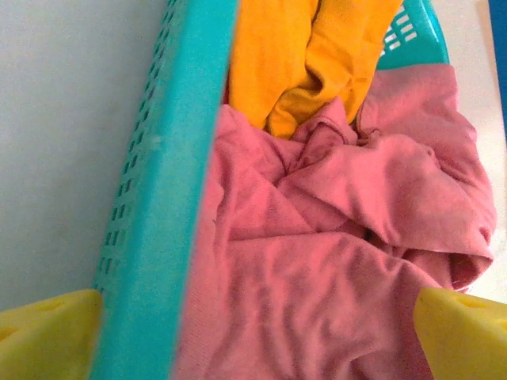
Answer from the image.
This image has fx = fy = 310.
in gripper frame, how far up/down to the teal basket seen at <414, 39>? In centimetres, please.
7.3 cm up.
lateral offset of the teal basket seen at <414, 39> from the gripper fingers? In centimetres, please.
13.2 cm to the right.
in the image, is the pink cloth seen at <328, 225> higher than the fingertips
Yes.
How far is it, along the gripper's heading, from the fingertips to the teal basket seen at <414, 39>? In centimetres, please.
22.0 cm.
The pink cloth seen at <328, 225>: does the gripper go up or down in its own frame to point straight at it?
Down.
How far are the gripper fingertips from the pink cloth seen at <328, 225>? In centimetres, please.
9.2 cm.
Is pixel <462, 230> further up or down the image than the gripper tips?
Up.
